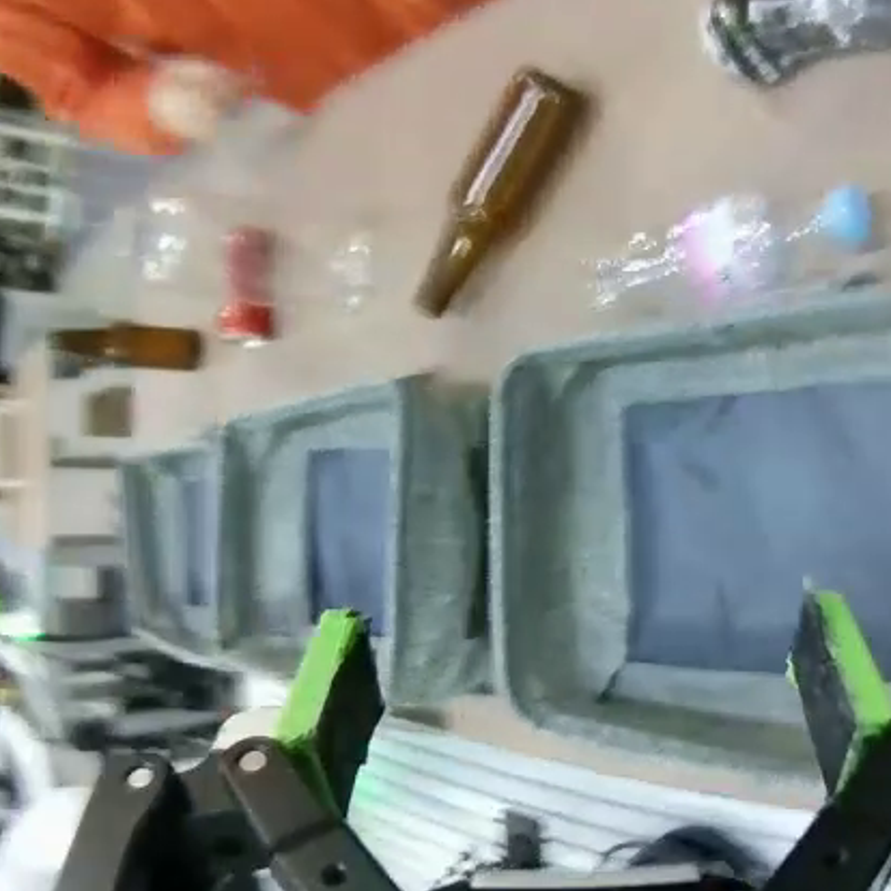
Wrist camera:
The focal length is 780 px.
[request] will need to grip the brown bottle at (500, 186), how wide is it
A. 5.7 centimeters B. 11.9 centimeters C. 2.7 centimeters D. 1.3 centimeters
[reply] A
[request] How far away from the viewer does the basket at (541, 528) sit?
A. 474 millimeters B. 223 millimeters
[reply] A
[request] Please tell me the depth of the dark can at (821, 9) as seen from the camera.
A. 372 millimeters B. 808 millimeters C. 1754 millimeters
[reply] A
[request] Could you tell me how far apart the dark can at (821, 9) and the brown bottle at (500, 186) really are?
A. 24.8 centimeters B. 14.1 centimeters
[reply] A
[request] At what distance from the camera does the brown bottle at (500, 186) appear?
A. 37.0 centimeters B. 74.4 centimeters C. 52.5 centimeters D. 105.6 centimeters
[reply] C
